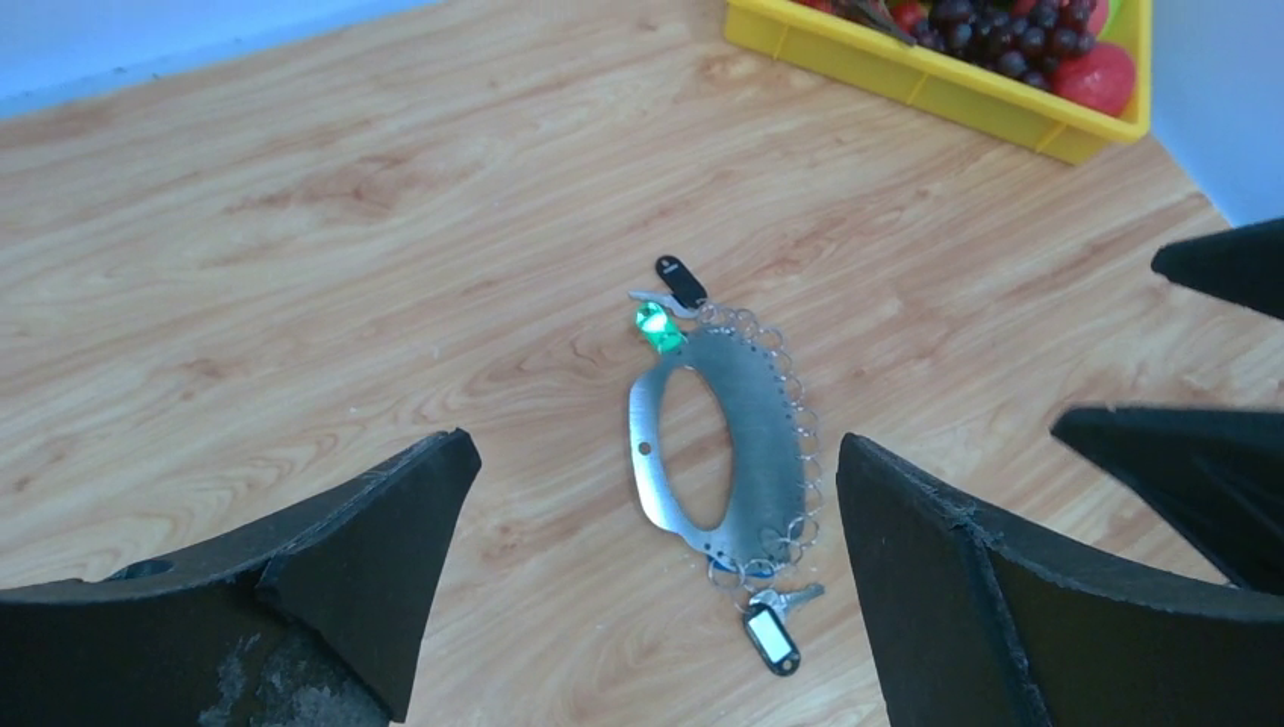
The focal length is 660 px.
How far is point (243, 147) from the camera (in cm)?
48.0
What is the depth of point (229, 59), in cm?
50.5
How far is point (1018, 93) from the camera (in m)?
0.523
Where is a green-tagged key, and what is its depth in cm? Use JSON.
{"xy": [662, 332], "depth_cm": 46.6}
